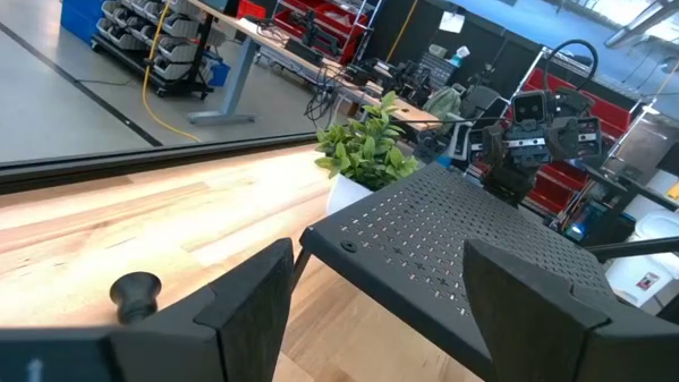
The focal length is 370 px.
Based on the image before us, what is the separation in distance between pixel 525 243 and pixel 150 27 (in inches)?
126.03

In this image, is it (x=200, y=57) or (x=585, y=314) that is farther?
(x=200, y=57)

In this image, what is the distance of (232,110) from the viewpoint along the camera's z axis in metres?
2.967

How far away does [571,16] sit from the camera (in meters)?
3.703

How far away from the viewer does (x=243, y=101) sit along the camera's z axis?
3454mm

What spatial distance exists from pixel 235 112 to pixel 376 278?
10.339 feet

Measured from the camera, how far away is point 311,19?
242.4 centimetres

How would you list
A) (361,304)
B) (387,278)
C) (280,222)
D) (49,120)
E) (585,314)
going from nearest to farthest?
(585,314) → (387,278) → (361,304) → (280,222) → (49,120)

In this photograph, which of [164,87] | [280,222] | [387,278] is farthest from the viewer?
[164,87]

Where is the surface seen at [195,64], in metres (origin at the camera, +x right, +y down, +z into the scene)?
(-1.145, -1.011, 2.942)

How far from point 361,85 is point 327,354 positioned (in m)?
2.089

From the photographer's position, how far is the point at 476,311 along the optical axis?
9.6 cm

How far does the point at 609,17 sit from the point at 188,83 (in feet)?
13.369

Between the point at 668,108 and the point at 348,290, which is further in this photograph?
the point at 668,108

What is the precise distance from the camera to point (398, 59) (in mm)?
4156

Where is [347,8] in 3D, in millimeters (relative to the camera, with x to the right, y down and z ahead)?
(90, -2021, 4062)

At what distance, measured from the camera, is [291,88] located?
4654mm

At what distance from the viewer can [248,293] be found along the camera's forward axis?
70mm

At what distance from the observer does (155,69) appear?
2772 mm

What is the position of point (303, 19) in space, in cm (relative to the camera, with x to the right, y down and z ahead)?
(-24.3, -115.4, 247.9)

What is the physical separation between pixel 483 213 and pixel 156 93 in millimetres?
3017

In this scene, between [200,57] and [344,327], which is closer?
[344,327]

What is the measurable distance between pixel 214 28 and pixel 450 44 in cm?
241.7
